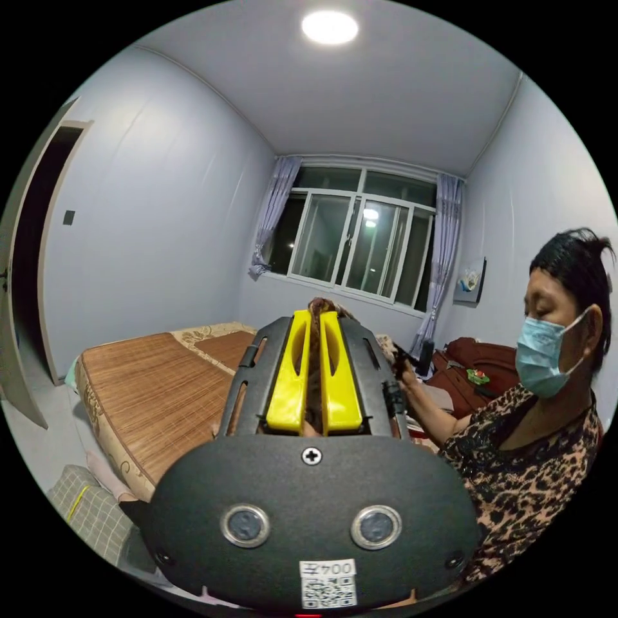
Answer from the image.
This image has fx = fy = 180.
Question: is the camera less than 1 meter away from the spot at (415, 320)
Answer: nope

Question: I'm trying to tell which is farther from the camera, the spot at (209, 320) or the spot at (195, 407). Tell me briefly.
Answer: the spot at (209, 320)

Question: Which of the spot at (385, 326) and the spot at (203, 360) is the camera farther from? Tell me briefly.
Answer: Looks like the spot at (385, 326).

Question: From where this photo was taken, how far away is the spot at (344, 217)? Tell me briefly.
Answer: 2.71 meters or so.

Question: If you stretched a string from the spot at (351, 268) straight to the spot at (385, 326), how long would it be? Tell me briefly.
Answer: Somewhere around 1.04 meters.

